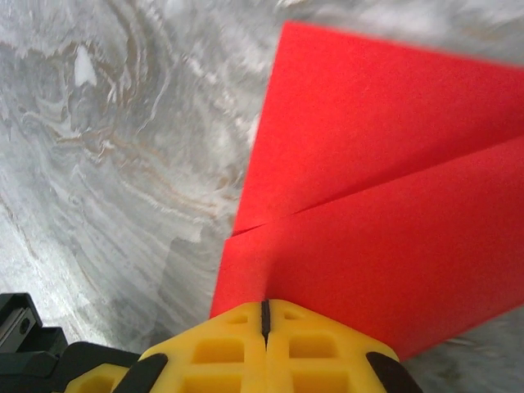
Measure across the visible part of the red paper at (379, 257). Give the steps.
Actual size ~ 3.7 cm
Opposite edges: (357, 193), (412, 354)
Size in the image = sqrt((412 - 357)**2 + (354 - 193)**2) = 170 px
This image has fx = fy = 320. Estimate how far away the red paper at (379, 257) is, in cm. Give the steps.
Distance = focal length * actual size / size in the image = 320 * 3.7 / 170 = 7.0 cm
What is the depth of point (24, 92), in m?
0.196
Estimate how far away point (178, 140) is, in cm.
11.1
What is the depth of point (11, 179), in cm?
24.6
